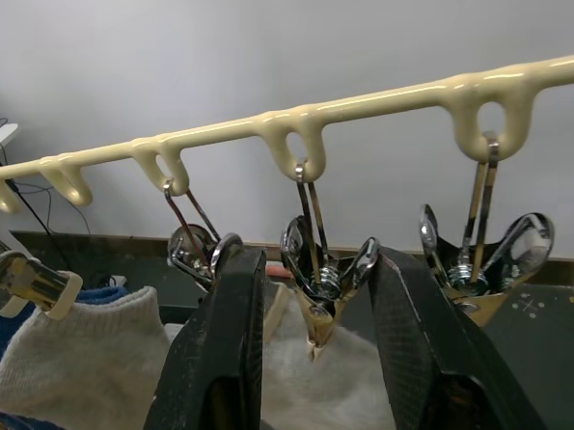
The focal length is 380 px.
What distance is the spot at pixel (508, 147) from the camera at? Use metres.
The depth is 0.100 m.
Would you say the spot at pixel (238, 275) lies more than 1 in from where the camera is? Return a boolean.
true
